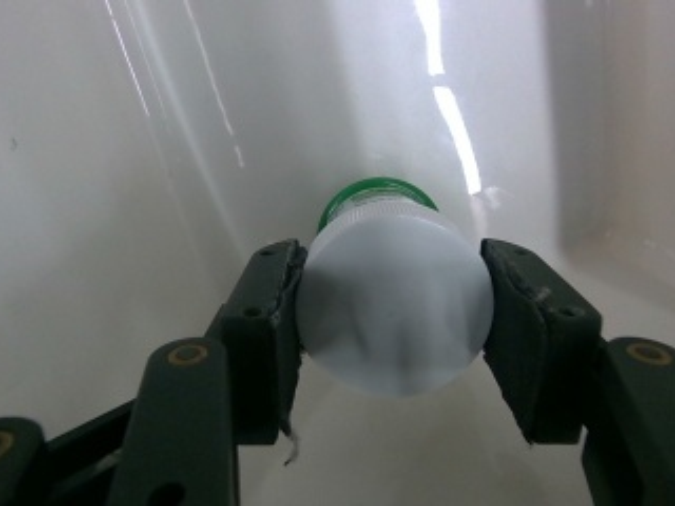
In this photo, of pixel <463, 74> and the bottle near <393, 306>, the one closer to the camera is the bottle near <393, 306>.
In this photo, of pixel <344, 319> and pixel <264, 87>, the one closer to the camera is pixel <344, 319>.
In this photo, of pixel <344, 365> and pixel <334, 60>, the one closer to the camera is pixel <344, 365>.
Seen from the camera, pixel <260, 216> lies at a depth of 16 cm.
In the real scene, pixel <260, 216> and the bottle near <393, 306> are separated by 9 cm, point to point.
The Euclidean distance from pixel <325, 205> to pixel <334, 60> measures 5 cm.
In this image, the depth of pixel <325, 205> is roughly 16 cm.
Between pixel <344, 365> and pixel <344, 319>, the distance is 1 cm.
